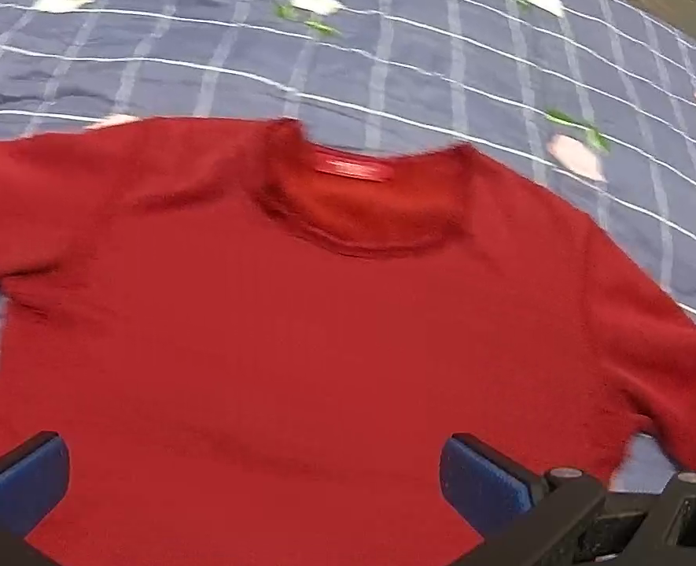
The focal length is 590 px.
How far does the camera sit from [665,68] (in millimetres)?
563

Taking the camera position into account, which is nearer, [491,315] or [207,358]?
[207,358]

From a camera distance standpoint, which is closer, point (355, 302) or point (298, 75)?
point (355, 302)

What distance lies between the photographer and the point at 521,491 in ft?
0.328

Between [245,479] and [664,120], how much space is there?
1.680 ft

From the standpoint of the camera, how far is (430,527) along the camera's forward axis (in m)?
0.301

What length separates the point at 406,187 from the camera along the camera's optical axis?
411 mm

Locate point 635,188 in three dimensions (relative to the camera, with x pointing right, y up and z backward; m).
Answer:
(0.252, 0.081, -0.457)

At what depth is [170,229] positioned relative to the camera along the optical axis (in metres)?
0.365

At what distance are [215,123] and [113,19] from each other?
0.548 feet

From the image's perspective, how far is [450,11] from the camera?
1.707 ft

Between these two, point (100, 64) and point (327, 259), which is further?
point (100, 64)

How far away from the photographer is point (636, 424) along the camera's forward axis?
0.353 m

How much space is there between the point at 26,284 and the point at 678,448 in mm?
453

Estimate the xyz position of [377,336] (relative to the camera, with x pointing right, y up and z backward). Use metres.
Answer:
(0.018, -0.032, -0.352)

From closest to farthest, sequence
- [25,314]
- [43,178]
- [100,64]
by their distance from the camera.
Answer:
[25,314] → [43,178] → [100,64]

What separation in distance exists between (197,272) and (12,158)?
0.561 ft

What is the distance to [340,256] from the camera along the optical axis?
377 millimetres

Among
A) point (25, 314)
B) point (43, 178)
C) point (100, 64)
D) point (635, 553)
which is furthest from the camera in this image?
point (100, 64)

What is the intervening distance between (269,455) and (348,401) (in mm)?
55

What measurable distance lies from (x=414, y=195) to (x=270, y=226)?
104 millimetres

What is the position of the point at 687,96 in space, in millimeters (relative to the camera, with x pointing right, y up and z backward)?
(388, 205, -549)

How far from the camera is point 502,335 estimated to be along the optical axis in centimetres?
36.5
